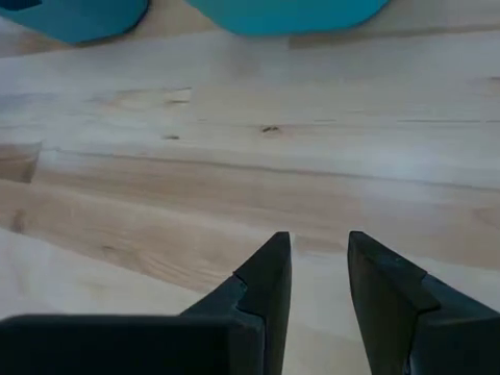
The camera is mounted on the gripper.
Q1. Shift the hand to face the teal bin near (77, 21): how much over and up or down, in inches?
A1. Left by 6.7 in, up by 3.4 in

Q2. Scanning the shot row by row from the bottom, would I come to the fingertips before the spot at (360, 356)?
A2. No

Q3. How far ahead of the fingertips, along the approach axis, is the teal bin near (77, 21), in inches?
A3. 7.6 in

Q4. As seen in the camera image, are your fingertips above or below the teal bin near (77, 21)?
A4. Below

